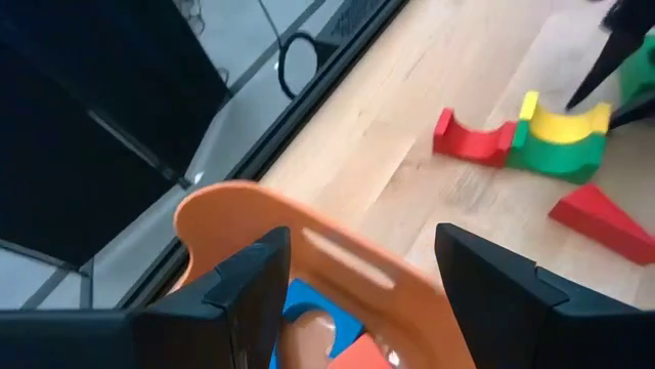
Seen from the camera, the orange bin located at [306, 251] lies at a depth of 217 millimeters.
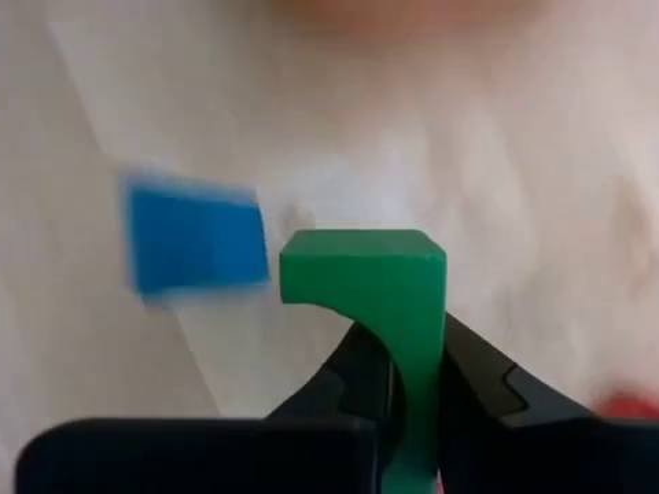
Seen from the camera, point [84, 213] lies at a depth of 160 millimeters.
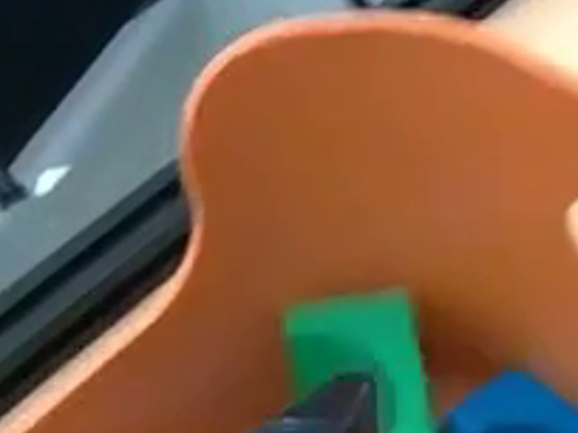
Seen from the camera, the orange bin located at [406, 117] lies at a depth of 178 millimeters.
